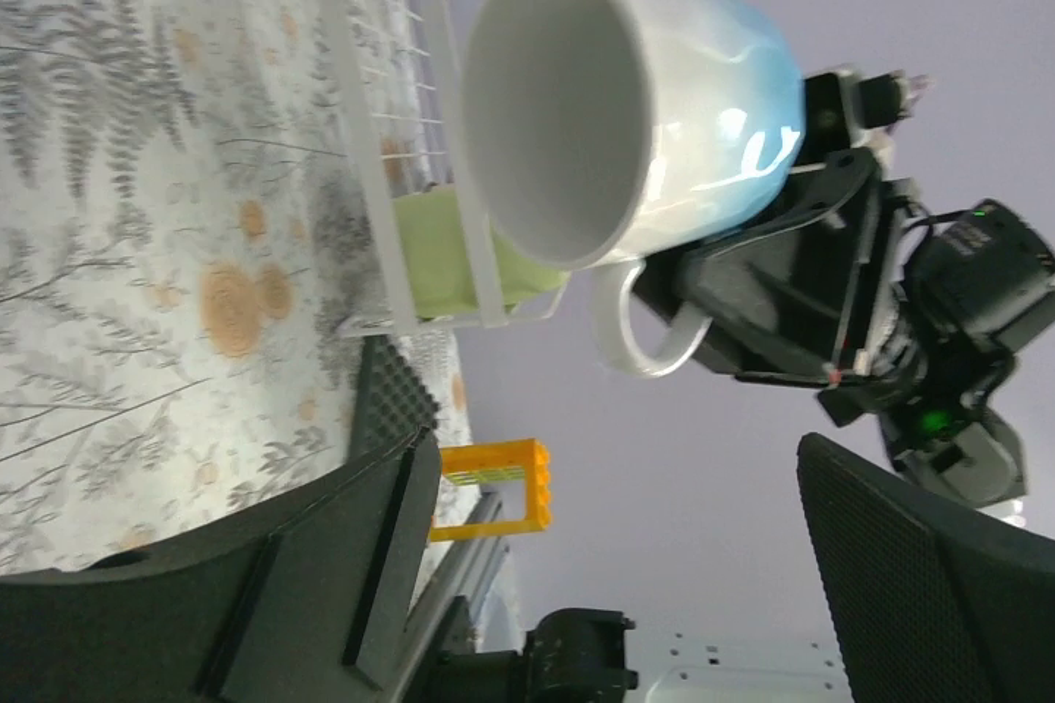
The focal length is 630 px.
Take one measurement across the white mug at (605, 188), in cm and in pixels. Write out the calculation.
True size ≈ 10.3 cm
Endpoints: (476, 188), (780, 188)
Size in the image = 780 - 476 = 304 px
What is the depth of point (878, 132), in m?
0.30
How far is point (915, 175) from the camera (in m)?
0.70
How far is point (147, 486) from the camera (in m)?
0.23
